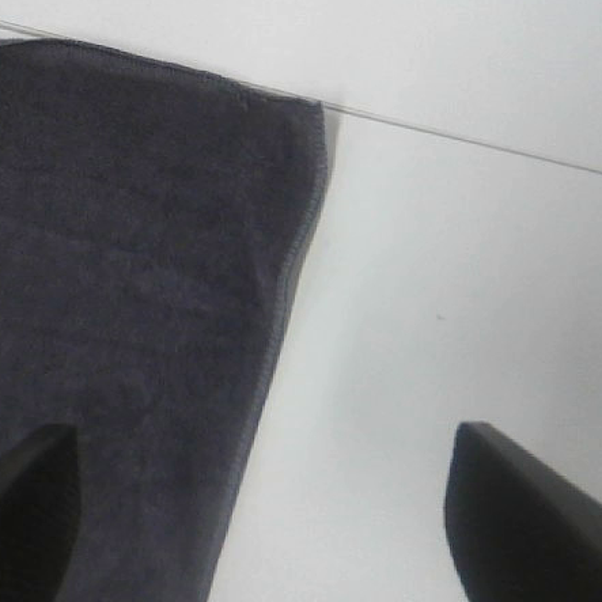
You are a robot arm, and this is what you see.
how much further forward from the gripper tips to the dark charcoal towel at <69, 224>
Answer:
23.9cm
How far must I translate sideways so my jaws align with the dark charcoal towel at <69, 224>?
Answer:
Left by 9.4cm
